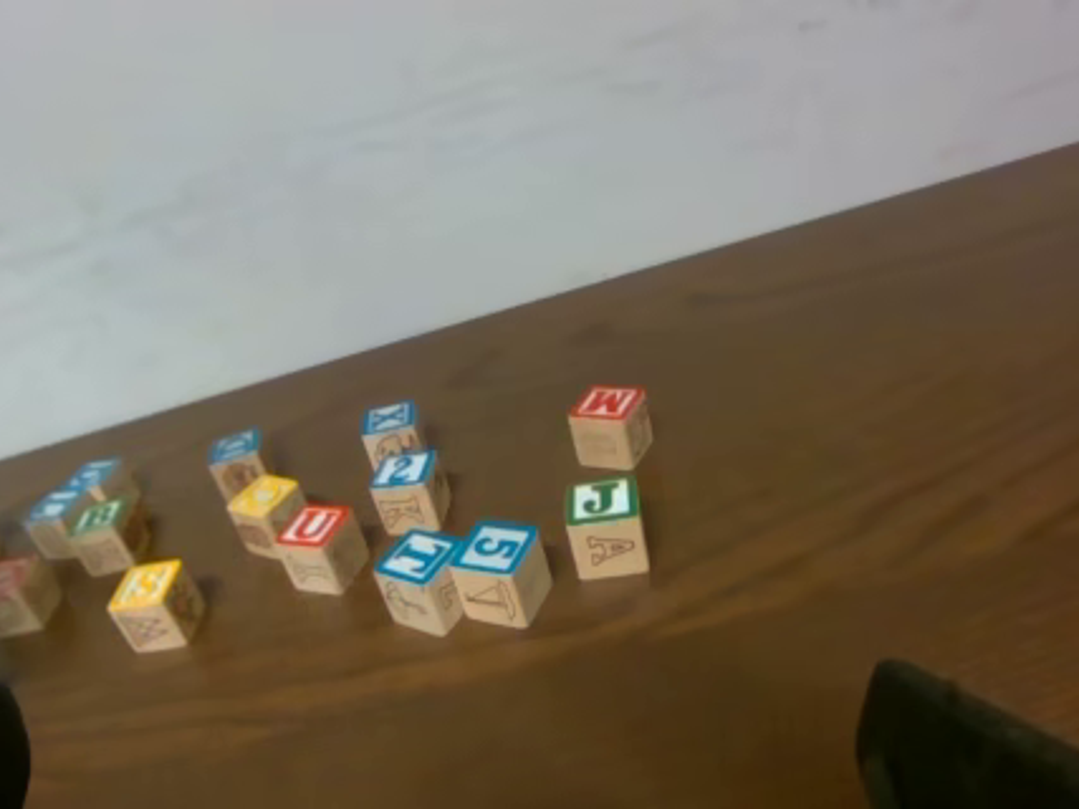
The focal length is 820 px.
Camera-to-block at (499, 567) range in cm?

The block at (499, 567) sits about 32.7 cm away.

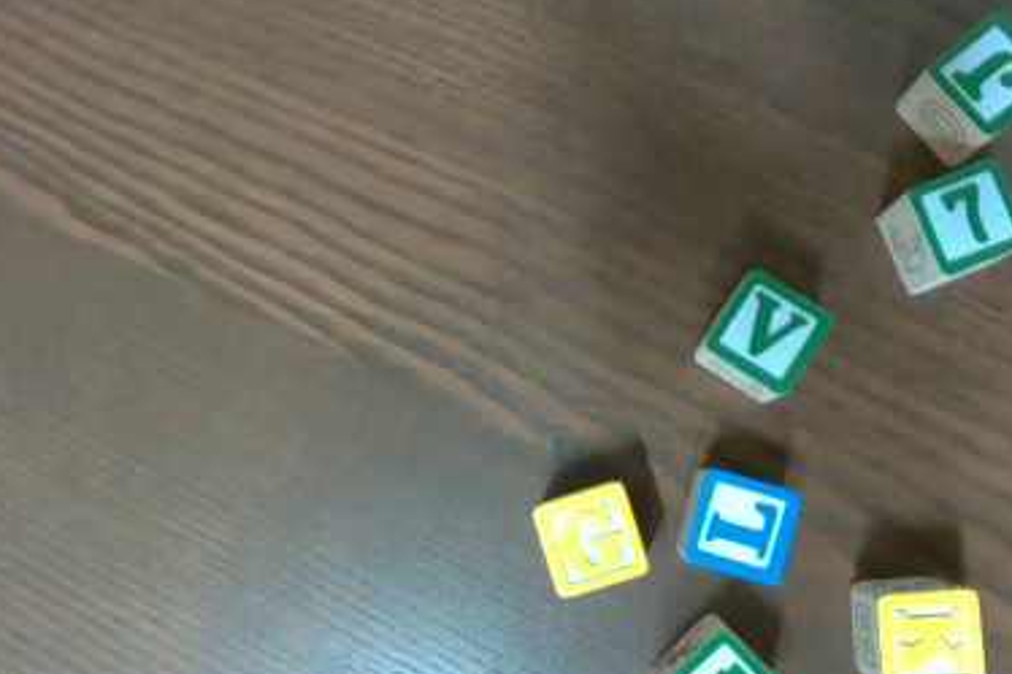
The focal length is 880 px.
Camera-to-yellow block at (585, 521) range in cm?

The yellow block at (585, 521) sits about 27.6 cm away.

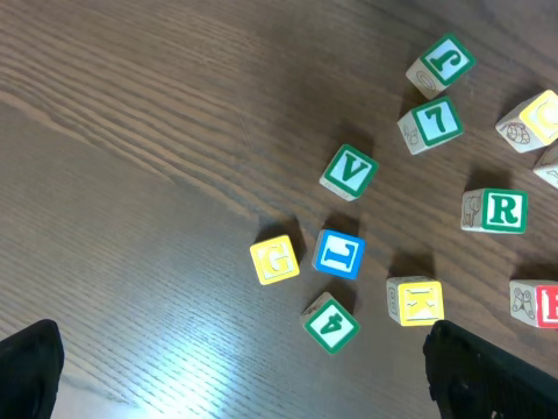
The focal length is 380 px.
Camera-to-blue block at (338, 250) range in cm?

The blue block at (338, 250) sits about 27.2 cm away.

